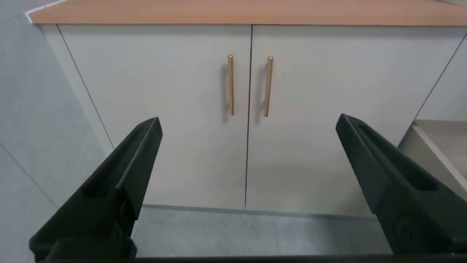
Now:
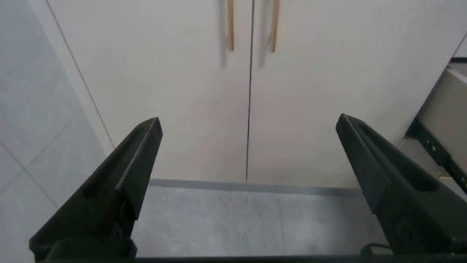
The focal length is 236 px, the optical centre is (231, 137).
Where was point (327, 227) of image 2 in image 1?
[316, 248]
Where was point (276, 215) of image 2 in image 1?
[271, 236]
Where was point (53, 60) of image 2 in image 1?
[80, 116]
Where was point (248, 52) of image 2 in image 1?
[246, 113]
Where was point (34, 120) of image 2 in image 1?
[66, 170]
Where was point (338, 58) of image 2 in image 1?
[322, 118]
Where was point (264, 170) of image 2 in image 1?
[260, 200]
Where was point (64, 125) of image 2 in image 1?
[88, 168]
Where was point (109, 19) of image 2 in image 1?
[128, 87]
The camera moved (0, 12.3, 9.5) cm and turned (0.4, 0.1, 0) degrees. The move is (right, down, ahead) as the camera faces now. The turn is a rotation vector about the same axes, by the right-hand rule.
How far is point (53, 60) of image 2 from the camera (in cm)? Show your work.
In image 1: (80, 116)
Lens distortion: too large to triangulate
Depth ~ 52.0 cm
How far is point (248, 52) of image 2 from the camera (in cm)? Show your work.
In image 1: (246, 113)
Lens distortion: small
Corrected for the turn = (246, 113) rotated by (-0.4, -0.1, 0) degrees = (246, 115)
Disparity in y = 115 - 52 = 63 px
Pixels from centre = 115 - 137 = -22 px
Depth = (focal length * move down - pixels from centre * move ahead) / disparity = (236 * 12.3 - (-22) * 9.5) / 63 = (2902.8 - (-209)) / 63 = 3111.8 / 63 = 49.4 cm
